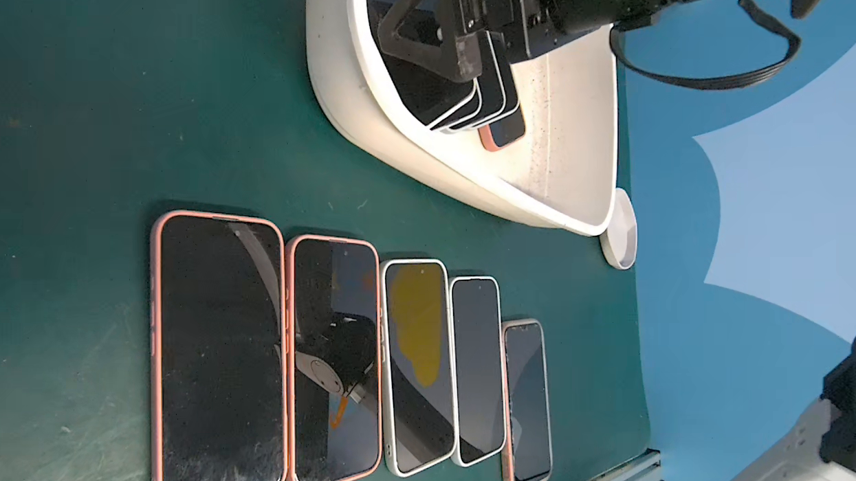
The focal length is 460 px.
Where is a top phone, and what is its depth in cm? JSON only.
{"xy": [216, 256], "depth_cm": 24.6}
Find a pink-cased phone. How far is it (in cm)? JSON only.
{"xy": [179, 214], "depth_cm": 23.4}
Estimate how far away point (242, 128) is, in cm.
26.9
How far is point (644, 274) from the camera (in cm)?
74.1
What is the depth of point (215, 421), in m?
0.24
